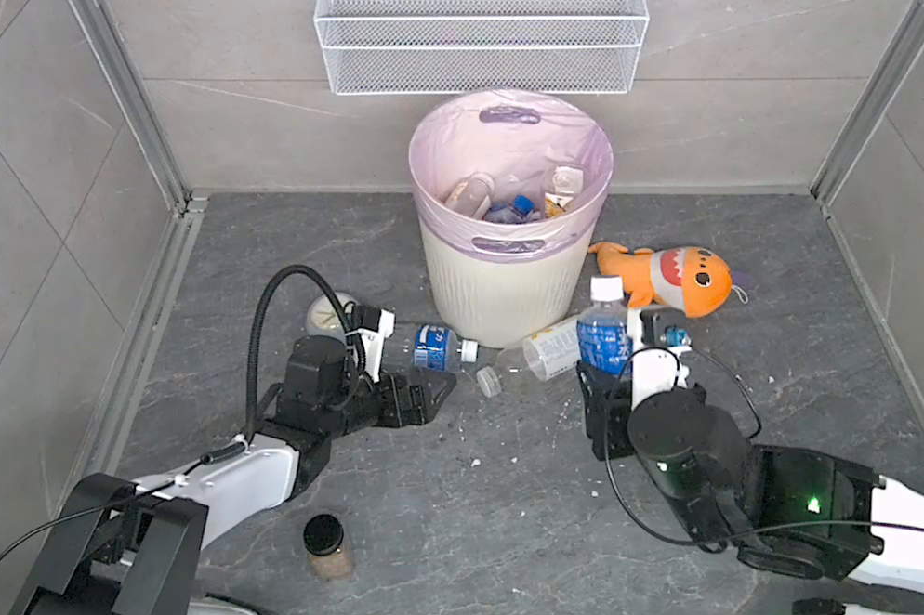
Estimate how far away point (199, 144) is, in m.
1.170
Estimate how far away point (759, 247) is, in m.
1.158
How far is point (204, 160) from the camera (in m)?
1.212
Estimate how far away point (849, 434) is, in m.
0.938
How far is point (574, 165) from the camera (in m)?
0.939
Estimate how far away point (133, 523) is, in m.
0.484
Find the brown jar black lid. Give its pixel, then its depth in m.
(323, 534), 0.766 m
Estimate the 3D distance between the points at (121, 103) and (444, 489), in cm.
77.2
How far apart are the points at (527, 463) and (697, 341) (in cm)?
32.9
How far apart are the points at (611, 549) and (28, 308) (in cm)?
79.8
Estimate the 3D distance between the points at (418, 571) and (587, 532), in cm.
21.6
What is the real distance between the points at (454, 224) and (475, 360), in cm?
25.6
